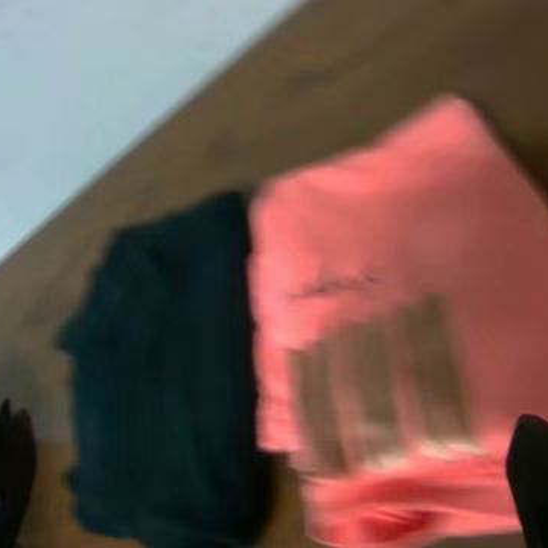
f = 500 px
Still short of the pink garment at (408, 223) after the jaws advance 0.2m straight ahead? No.
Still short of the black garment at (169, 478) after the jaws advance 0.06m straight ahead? Yes.
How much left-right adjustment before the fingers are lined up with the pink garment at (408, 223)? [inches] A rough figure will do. For the pink garment at (408, 223): 2in right.
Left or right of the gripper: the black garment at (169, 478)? I'd say left.
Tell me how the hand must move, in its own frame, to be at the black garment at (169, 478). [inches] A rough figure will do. Shift 2in left, 5in down and 5in forward.
